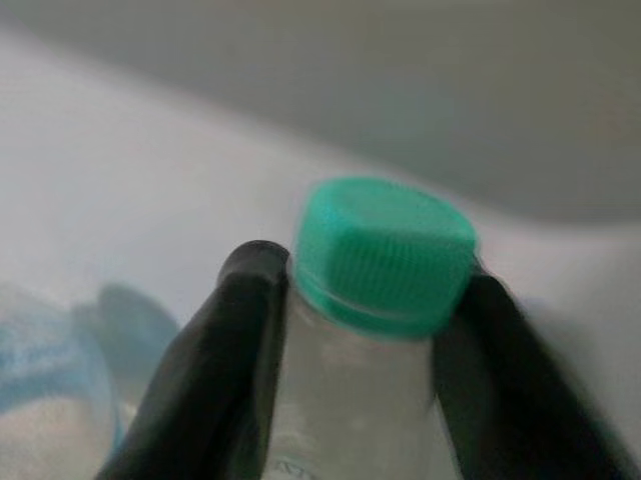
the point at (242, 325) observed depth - 62 mm.
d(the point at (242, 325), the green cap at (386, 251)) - 25 mm.
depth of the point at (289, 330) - 78 mm.
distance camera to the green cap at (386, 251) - 64 mm.
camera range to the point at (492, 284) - 70 mm.
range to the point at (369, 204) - 71 mm.
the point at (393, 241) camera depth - 64 mm.
